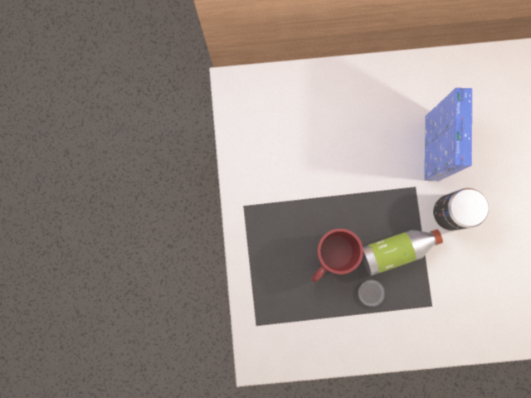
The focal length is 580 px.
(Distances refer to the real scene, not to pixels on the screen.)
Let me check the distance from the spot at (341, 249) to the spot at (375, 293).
4.4 inches

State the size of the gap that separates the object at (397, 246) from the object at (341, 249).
0.3 inches

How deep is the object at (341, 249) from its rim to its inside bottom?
2.9 inches

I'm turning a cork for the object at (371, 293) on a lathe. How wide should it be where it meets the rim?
1.9 inches

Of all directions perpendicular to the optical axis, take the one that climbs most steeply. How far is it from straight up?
84 deg

